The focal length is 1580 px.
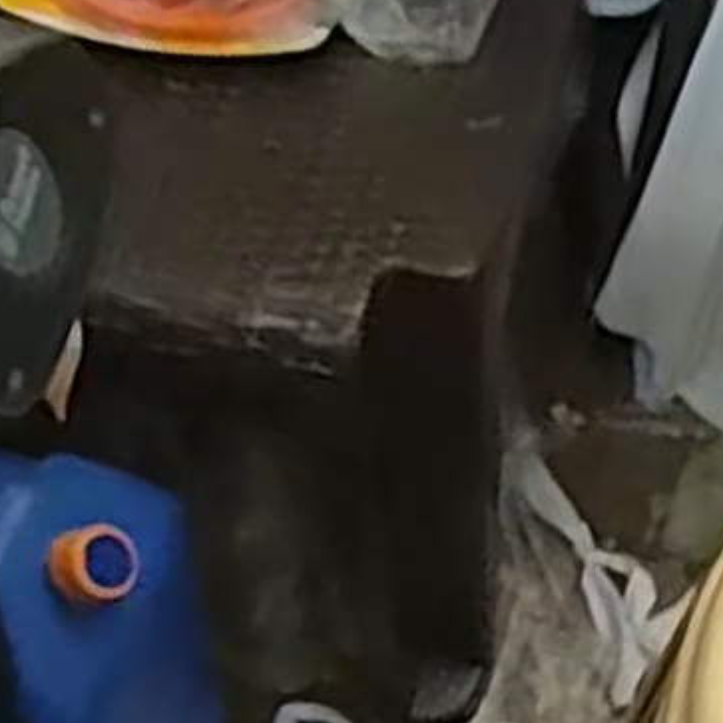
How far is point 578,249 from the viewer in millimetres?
1436

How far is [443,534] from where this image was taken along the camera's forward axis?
0.969 meters

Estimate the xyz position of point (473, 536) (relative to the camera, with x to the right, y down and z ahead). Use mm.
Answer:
(70, 110, 986)

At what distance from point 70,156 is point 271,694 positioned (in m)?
0.733

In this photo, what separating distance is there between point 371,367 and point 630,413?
1.622 feet

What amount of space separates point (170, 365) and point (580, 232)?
66.1 centimetres

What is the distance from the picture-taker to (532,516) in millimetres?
1229

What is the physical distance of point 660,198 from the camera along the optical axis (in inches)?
44.10

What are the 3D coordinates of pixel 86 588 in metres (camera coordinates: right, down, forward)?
(-0.134, 0.112, 0.782)

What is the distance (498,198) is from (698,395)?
0.456 m

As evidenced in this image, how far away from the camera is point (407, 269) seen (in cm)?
84.7

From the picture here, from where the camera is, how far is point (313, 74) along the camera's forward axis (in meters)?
0.966

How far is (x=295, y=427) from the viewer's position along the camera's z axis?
2.867 ft

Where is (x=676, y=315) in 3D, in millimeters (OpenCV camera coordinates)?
(245, -36, 1226)

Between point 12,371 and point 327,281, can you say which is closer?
point 12,371

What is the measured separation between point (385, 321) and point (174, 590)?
20.0 centimetres

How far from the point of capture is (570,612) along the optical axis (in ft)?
3.897

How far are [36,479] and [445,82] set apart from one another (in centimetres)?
33.4

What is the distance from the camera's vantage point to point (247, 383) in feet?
2.787
